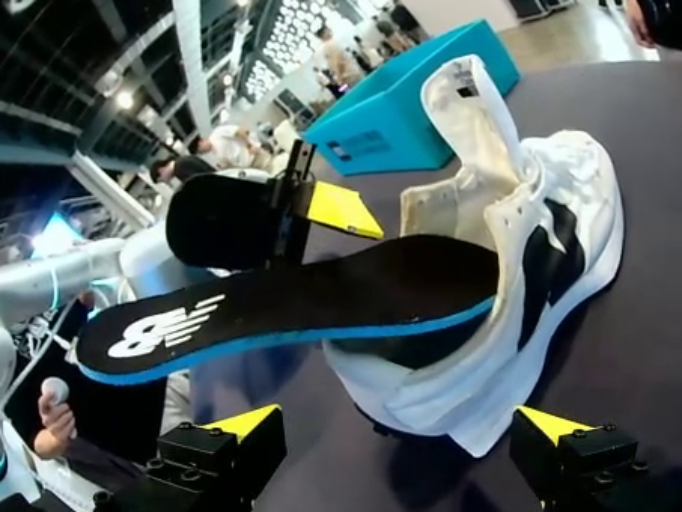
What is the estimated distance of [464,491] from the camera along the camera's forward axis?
15.3 cm

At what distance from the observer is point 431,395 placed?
5.44 inches

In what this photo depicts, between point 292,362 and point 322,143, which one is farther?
point 322,143

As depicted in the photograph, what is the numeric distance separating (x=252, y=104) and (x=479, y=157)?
729.0cm

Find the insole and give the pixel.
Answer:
(319, 304)

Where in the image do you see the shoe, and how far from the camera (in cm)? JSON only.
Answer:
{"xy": [566, 220], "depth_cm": 16.3}

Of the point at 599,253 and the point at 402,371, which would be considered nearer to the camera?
the point at 402,371

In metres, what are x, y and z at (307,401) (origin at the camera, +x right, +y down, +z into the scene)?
(-0.042, 0.161, 0.330)

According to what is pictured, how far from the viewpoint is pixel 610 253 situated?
16.2cm

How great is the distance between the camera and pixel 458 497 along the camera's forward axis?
0.153 m

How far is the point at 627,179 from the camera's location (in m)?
0.196

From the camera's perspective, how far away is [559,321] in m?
0.170

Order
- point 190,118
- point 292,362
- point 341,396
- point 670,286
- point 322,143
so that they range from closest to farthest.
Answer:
point 670,286 → point 341,396 → point 292,362 → point 322,143 → point 190,118

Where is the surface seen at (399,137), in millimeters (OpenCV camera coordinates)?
(81, -179, 448)

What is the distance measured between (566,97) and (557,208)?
327 mm

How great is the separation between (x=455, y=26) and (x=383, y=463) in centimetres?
644.0

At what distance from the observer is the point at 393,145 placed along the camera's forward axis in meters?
0.477

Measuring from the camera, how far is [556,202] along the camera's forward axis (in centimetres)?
16.8

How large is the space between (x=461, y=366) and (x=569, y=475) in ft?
0.285
